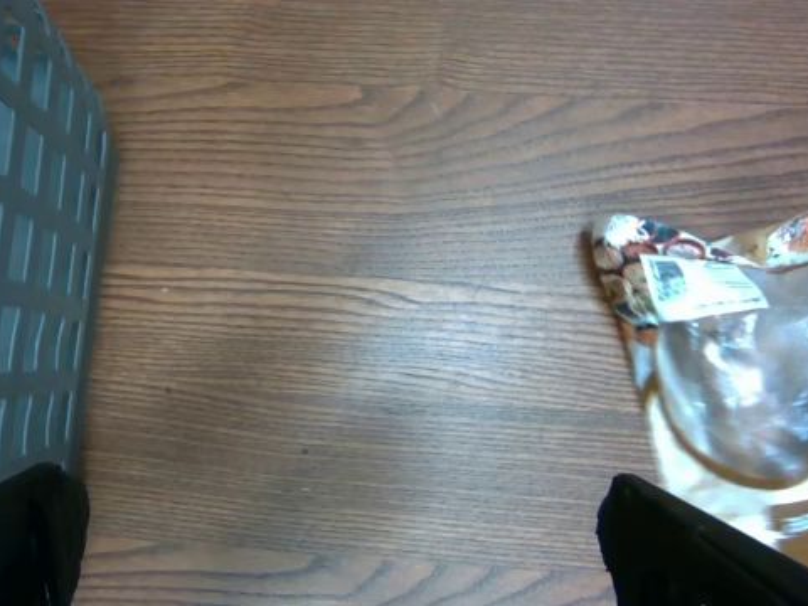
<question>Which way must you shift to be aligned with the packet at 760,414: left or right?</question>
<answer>right</answer>
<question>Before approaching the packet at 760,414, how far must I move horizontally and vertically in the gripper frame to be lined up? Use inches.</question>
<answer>9.9 to the right, 5.0 down</answer>
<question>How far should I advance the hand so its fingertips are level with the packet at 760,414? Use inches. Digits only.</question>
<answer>7.4</answer>
